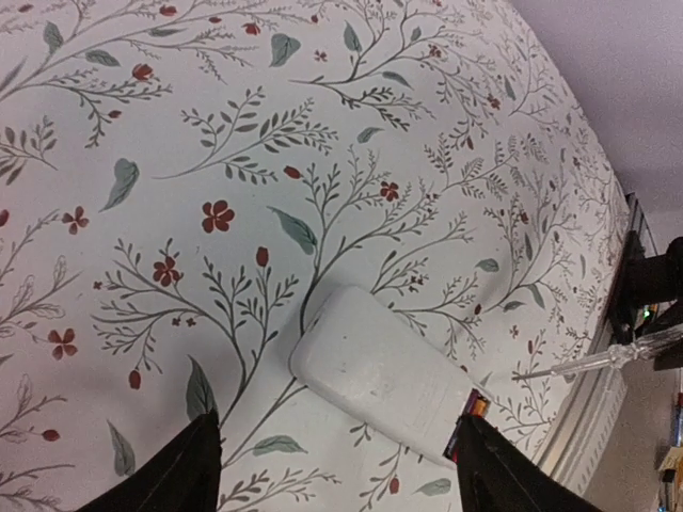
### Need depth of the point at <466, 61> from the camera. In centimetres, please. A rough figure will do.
30 cm

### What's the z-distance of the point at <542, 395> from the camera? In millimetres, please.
251 mm

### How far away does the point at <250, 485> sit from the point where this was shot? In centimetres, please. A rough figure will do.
14 cm

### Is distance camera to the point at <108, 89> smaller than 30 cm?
yes

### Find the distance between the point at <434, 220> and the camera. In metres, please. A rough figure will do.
0.23 m

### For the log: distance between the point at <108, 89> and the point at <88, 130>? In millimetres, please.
27 mm

